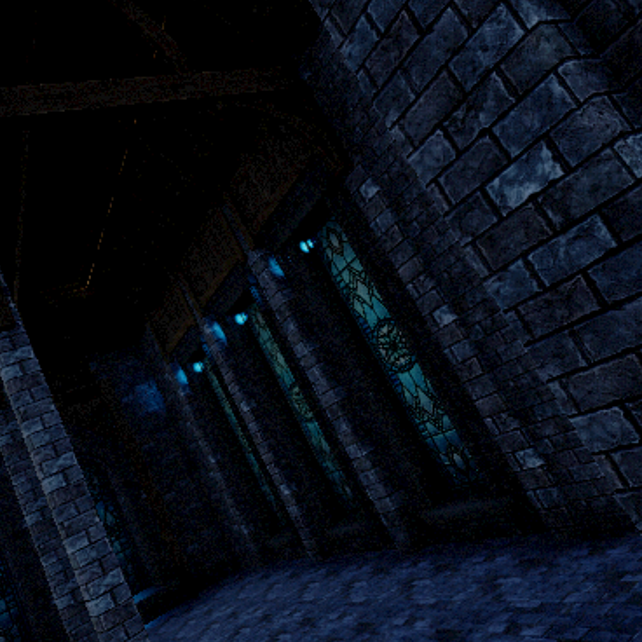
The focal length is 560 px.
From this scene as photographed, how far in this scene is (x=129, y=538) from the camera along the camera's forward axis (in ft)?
46.7

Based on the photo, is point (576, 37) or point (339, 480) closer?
point (576, 37)

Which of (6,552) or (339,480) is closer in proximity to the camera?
(339,480)

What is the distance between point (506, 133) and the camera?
2.62m

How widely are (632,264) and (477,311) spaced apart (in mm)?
4698

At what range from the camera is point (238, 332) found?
1186cm

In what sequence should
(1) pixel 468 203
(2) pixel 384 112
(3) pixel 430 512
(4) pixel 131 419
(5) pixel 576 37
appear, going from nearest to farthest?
(5) pixel 576 37 < (1) pixel 468 203 < (2) pixel 384 112 < (3) pixel 430 512 < (4) pixel 131 419

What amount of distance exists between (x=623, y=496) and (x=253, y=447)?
10651 millimetres

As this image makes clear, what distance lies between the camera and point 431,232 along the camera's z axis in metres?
7.23

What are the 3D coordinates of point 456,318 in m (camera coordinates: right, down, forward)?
(1.60, -0.01, 7.27)

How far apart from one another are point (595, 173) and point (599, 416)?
3.43 ft

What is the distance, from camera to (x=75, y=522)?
6726 mm

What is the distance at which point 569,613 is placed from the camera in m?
5.25

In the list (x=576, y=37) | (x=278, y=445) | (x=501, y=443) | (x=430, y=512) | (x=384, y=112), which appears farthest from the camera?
(x=278, y=445)

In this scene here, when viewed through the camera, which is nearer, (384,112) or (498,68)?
(498,68)

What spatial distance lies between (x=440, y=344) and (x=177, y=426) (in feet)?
34.0

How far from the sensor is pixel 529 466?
7.05 meters

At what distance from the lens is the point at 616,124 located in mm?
2362

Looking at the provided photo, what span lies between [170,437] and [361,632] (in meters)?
10.0

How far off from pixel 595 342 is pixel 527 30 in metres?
1.32

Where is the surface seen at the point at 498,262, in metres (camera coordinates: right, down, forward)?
(0.81, -0.27, 2.83)

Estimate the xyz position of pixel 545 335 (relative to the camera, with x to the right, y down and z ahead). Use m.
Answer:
(1.00, 0.08, 2.76)

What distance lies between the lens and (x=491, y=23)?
99.9 inches
